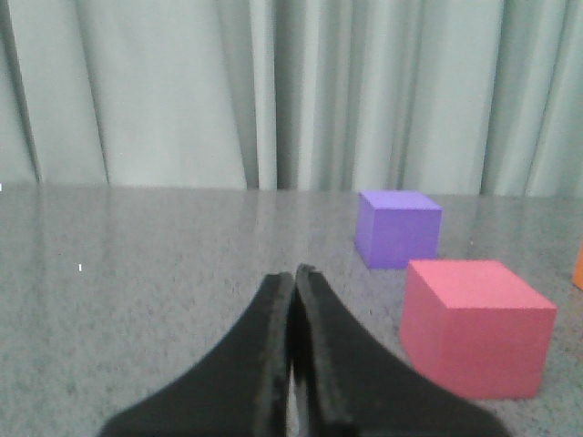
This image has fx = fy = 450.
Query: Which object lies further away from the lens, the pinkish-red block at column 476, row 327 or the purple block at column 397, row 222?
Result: the purple block
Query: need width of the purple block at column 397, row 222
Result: 3 in
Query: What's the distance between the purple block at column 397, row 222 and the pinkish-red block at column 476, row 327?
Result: 7 in
